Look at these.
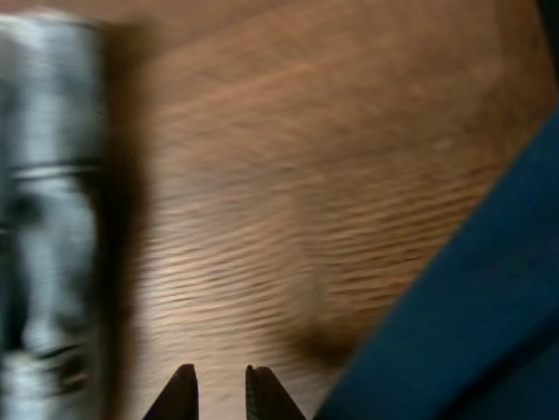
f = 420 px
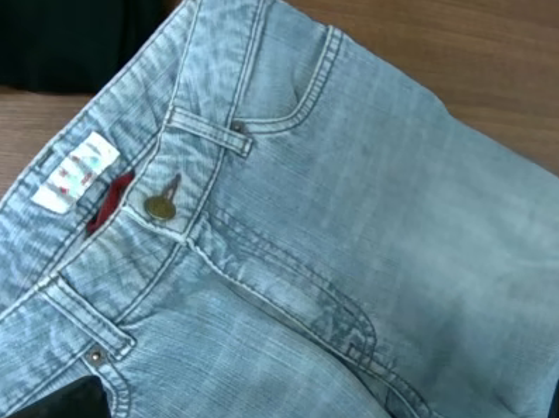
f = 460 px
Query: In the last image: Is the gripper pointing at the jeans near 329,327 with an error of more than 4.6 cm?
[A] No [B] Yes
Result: [B]
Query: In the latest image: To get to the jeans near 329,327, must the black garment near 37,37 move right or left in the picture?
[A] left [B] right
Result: [B]
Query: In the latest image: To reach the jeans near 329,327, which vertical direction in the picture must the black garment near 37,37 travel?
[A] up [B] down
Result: [B]
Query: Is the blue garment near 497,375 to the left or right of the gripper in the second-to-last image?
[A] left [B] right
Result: [B]
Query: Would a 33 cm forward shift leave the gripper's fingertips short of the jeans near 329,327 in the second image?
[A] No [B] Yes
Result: [A]
